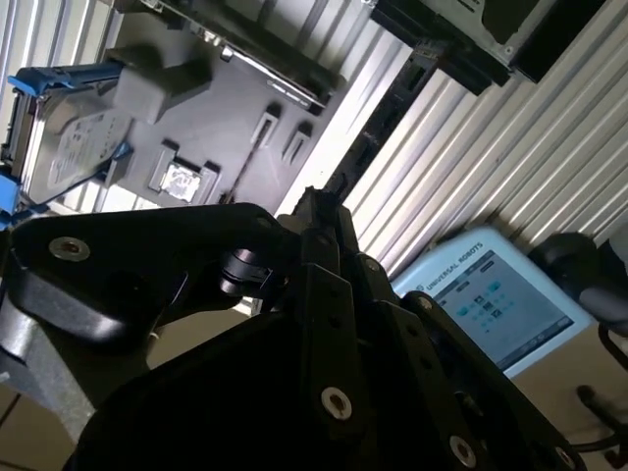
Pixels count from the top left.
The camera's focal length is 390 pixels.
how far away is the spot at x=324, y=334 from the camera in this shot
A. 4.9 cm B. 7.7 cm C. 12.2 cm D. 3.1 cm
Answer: B.
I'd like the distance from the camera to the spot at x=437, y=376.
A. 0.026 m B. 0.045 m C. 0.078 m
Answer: C.
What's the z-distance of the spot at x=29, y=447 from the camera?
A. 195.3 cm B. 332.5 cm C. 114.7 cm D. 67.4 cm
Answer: A.
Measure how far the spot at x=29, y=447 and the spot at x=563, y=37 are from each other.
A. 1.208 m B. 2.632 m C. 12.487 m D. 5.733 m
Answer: B.
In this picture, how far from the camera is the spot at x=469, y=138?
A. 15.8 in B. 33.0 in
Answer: A.
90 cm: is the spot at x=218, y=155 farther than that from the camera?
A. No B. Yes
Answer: A.
